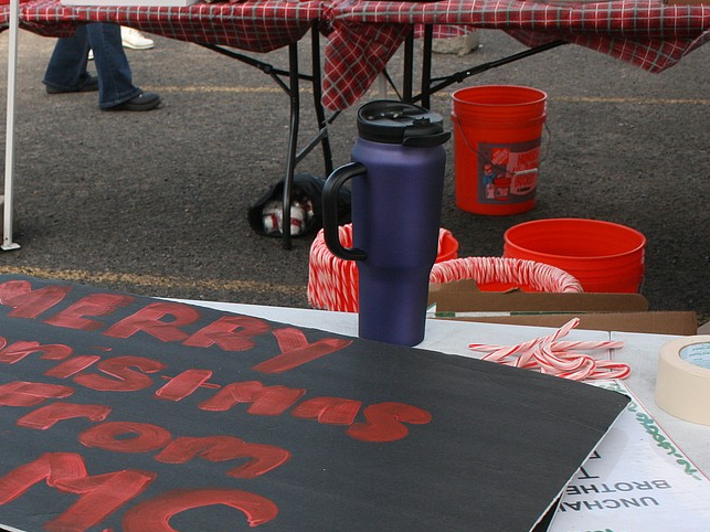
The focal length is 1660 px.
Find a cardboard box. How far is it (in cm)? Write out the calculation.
Location: (557, 310)
Edge pixels: (430, 300), (696, 320)
Span in pixels = √((696 − 430)² + (320 − 300)²) = 267 px
Real span ≈ 37.2 cm
Distance from the camera = focal length × real span ÷ span in pixels = 1660 × 37.2 ÷ 267 = 231.3 cm
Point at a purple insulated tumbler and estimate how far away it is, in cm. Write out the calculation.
Location: (391, 216)
Edge pixels: (385, 340), (396, 103)
Span in pixels = √((396 − 385)² + (340 − 103)²) = 237 px
Real span ≈ 28.0 cm
Distance from the camera = focal length × real span ÷ span in pixels = 1660 × 28.0 ÷ 237 = 196.1 cm
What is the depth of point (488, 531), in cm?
164.5
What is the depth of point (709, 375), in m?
1.87
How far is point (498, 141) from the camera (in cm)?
474.4
